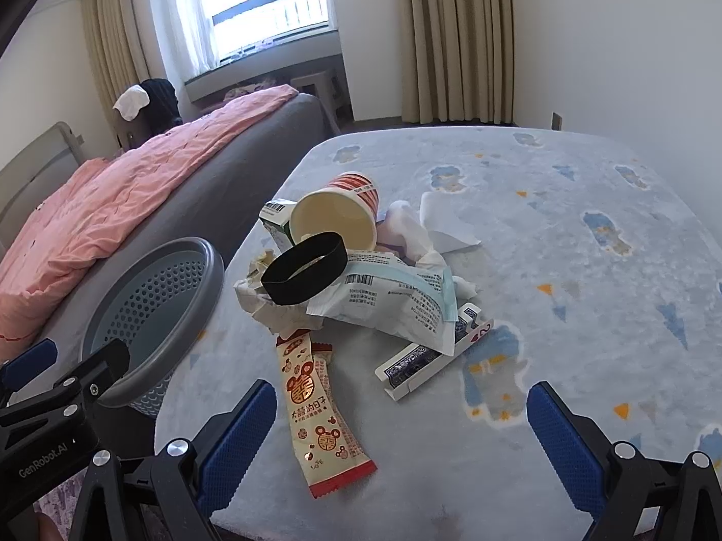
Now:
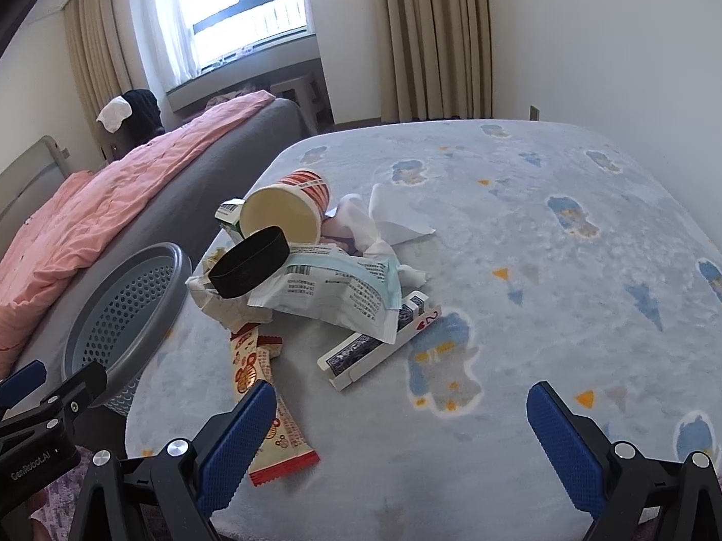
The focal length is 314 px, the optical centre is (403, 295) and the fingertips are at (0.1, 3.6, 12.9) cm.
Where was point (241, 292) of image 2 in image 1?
[299, 300]
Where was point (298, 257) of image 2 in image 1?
[358, 265]
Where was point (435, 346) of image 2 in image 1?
[488, 358]
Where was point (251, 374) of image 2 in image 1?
[309, 385]
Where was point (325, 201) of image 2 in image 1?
[376, 207]
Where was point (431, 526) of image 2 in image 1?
[487, 531]
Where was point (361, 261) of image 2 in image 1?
[419, 272]
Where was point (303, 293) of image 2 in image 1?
[364, 303]
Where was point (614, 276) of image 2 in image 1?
[646, 295]
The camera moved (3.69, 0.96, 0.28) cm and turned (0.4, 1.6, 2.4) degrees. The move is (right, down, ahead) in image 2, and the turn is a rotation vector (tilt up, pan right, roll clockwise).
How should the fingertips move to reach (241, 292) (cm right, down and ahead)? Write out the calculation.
Match in image 1: (299, 300)
Lens distortion: too large to triangulate
Depth by eye ~ 19.4 cm
Right of the camera ~ -11.0 cm
Down from the camera ~ -0.2 cm
From the fingertips = (right, down, depth) - fingertips = (-11.0, -0.2, 19.4) - (0.1, 3.6, 12.9) = (-11.1, -3.8, 6.5) cm
If I closed now, would that point be between the fingertips? no
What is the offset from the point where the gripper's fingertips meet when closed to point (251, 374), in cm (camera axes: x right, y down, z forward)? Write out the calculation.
Match in image 1: (309, 385)
Lens distortion: too large to triangulate
Depth by eye ~ 18.8 cm
Right of the camera ~ -10.1 cm
Down from the camera ~ 5.3 cm
From the fingertips = (right, down, depth) - fingertips = (-10.1, 5.3, 18.8) - (0.1, 3.6, 12.9) = (-10.2, 1.7, 5.9) cm
If I closed now, would that point be between the fingertips? no
